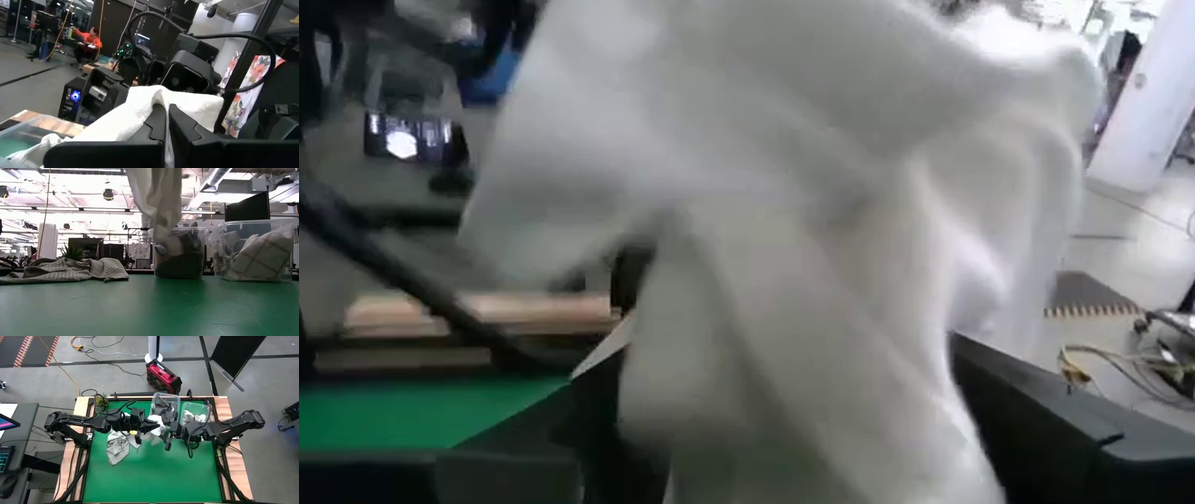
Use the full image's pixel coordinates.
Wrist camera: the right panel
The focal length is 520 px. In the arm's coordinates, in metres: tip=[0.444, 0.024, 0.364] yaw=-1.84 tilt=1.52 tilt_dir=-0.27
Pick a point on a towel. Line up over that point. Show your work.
Towel: at (798, 204)
Going straight down, the gripper lands at: (808, 342)
Gap right in the image: about -0.009 m
Gap up in the image: about -0.012 m, ignoring height (the point only appears above the landing spot because of the viewpoint)
Image right, in the arm's axes = (cos(yaw), sin(yaw)) = (cos(-1.84), sin(-1.84)) = (-0.266, -0.964)
Image up, in the arm's axes = (-sin(yaw), cos(yaw)) = (0.964, -0.266)
Move = gap right * image right + gap up * image up = -0.009 * (-0.266, -0.964) + (-0.012) * (0.964, -0.266) = (-0.009, 0.012) m
Target = tip + move = (0.444, 0.024) + (-0.009, 0.012) = (0.435, 0.036) m
Length of the move = sqrt((-0.009)^2 + 0.012^2) = 0.015 m
Lined up already (within 0.02 m)? 0.015 < 0.02, so yes
